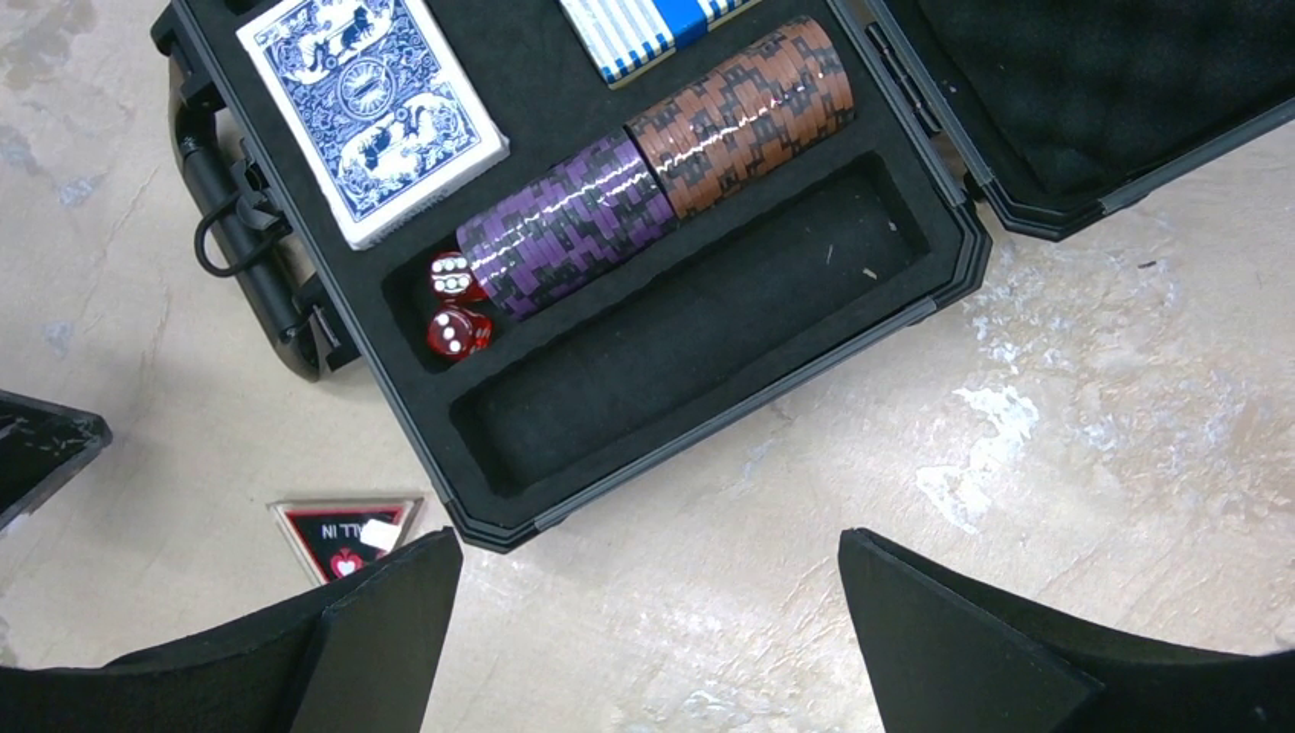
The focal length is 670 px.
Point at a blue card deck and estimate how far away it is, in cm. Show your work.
Pixel: (397, 136)
Edges: (296, 141), (450, 49)
Size in the image = √((450 - 296)² + (141 - 49)²) = 179 px
Actual size ≈ 6.5 cm
Distance from the camera = focal length · actual size / size in the image = 670 · 6.5 / 179 = 24.3 cm
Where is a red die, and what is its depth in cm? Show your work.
Pixel: (460, 329)
Edges: (430, 325), (488, 344)
Size in the image = √((488 - 430)² + (344 - 325)²) = 61 px
Actual size ≈ 2.2 cm
Distance from the camera = focal length · actual size / size in the image = 670 · 2.2 / 61 = 24.2 cm
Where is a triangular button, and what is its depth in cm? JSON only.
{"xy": [339, 530], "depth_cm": 29.3}
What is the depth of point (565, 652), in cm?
28.8
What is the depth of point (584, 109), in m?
0.229
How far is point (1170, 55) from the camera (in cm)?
18.5
